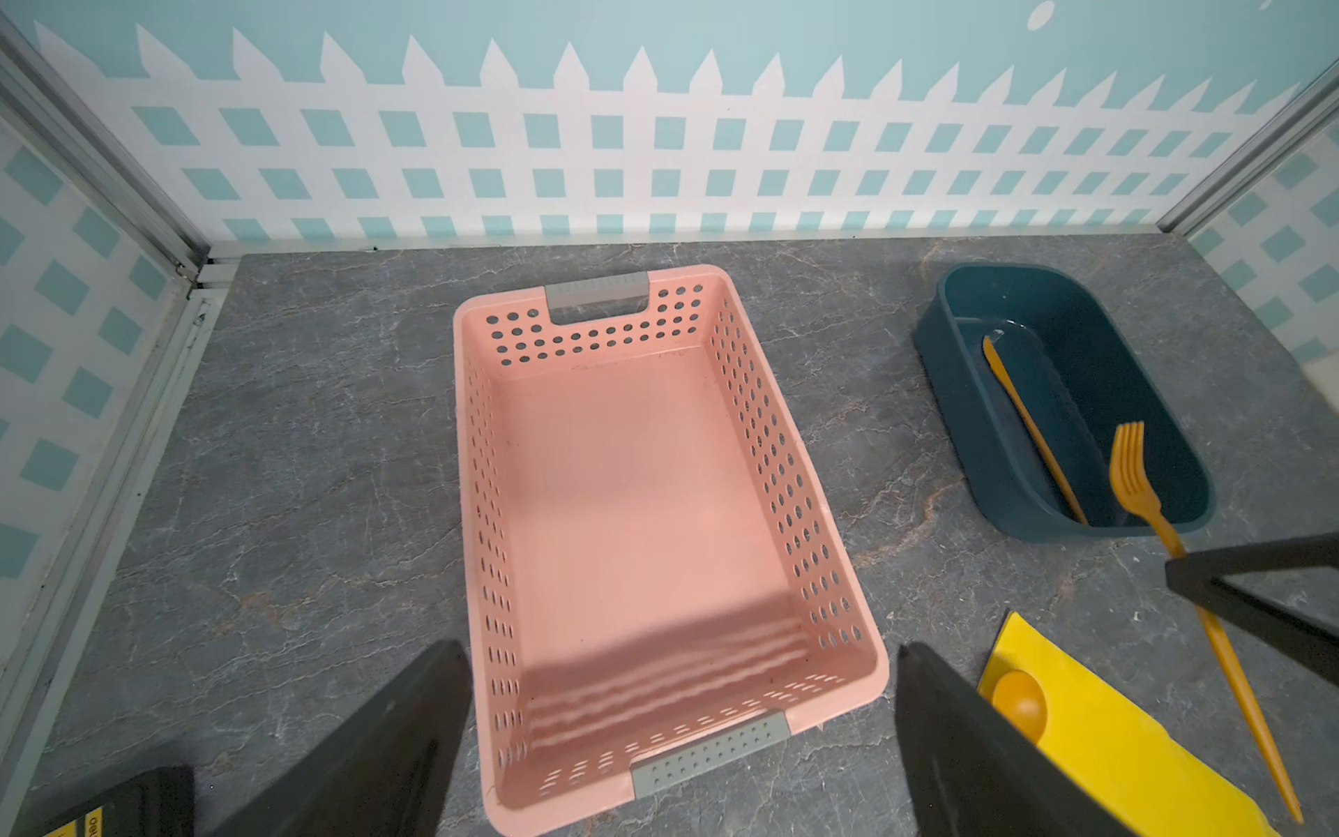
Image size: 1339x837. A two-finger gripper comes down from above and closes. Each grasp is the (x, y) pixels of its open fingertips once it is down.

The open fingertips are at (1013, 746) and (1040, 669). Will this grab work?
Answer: Yes

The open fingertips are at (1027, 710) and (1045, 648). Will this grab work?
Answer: No

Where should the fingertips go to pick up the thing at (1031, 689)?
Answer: [[1006, 731], [1029, 668]]

